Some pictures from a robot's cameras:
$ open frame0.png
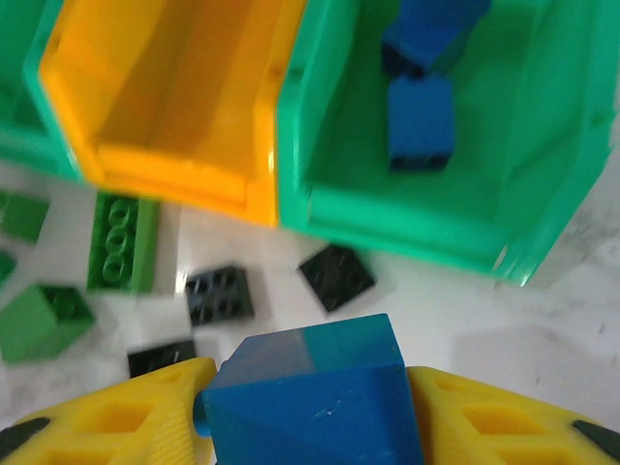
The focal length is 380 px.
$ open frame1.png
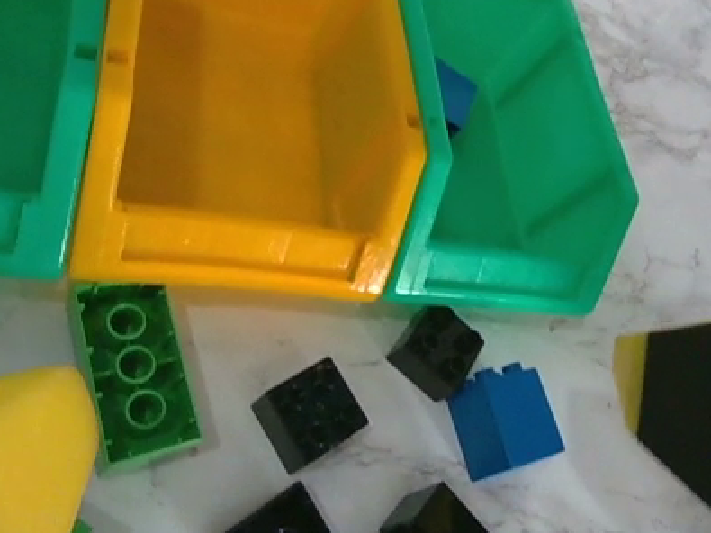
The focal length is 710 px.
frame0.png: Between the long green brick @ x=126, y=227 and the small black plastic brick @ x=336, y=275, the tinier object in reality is the small black plastic brick.
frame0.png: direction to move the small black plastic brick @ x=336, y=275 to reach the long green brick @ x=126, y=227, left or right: left
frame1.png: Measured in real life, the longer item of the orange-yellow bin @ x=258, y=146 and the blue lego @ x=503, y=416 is the orange-yellow bin.
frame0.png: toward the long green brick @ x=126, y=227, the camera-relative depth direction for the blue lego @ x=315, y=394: farther
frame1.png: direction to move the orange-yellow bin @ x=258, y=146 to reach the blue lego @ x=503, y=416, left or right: right
